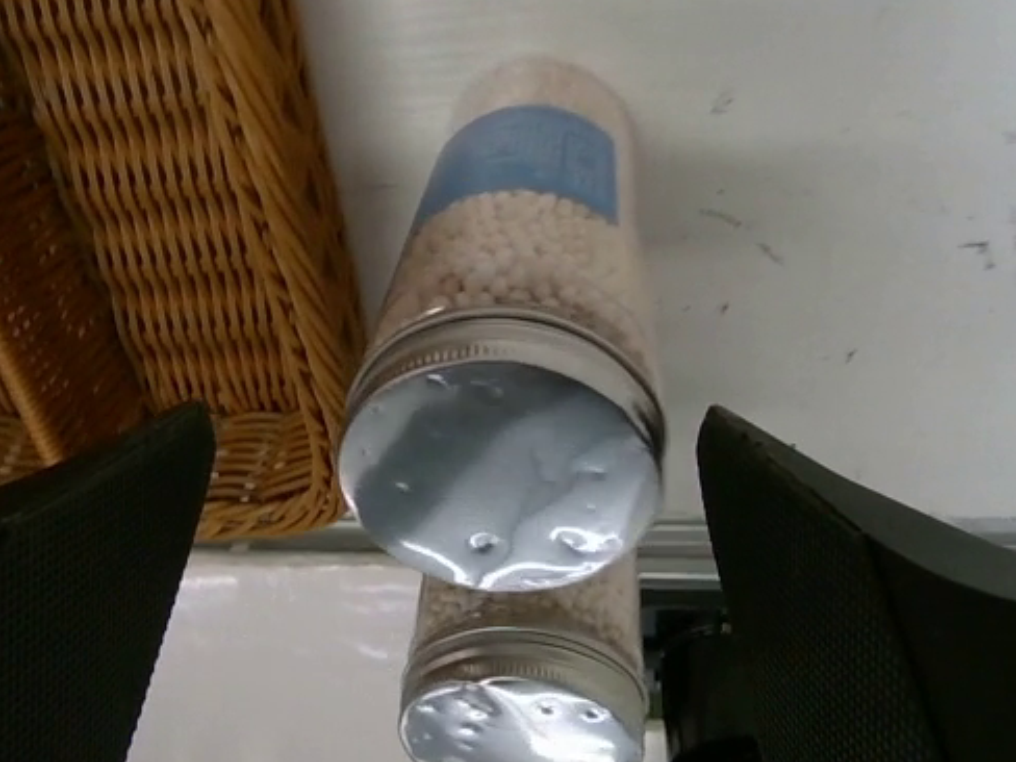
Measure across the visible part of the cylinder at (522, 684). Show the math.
Actual size ≈ 5.5 cm
Endpoints: (401, 694), (642, 676)
Size in pixels = √((642 − 401)² + (694 − 676)²) = 242 px
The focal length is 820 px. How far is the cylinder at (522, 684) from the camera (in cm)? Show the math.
Depth = focal length × actual size / size in pixels = 820 × 5.5 / 242 = 18.6 cm
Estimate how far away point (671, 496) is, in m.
0.345
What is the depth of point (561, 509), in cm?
14.3
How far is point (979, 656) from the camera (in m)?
0.064
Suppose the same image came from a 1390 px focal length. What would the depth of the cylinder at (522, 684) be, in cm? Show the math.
Depth = focal length × actual size / size in pixels = 1390 × 5.5 / 242 = 31.6 cm
